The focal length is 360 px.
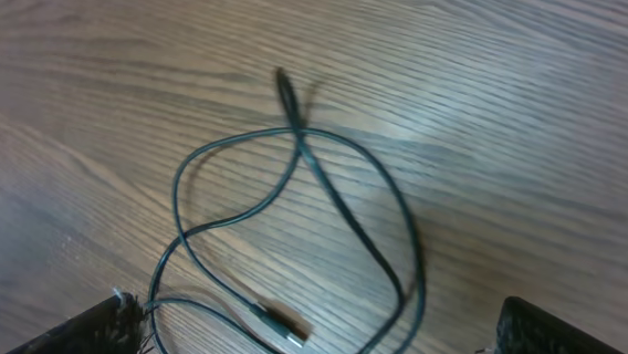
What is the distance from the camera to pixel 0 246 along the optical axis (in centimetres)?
38.9

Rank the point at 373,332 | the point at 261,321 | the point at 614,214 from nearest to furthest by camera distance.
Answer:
the point at 614,214, the point at 373,332, the point at 261,321

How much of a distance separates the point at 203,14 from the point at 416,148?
0.645ft

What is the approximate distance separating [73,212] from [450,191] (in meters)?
0.34

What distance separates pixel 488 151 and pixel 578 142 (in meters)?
0.05

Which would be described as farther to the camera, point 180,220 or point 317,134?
point 180,220

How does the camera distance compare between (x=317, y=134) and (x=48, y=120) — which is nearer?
(x=317, y=134)

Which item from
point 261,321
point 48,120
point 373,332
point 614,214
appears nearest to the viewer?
point 614,214

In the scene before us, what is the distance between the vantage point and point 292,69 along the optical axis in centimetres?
26.4

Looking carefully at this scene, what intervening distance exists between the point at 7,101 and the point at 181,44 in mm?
220

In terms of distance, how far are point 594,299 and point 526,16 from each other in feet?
0.57

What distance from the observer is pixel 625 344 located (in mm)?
201

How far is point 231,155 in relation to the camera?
0.28 meters

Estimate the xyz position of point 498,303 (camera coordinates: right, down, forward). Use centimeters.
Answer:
(11.8, 8.1, 22.4)

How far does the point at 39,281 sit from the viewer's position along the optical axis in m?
0.37

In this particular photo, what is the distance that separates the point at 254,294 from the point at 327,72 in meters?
0.18

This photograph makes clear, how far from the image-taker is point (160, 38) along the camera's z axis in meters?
0.30

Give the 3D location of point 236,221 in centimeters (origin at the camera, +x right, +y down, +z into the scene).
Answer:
(-6.1, 3.5, 28.4)

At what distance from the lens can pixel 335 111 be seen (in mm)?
255

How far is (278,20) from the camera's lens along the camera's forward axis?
266 mm

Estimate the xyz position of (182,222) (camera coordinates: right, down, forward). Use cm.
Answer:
(-11.1, 3.9, 30.6)

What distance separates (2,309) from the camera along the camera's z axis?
1.293 feet
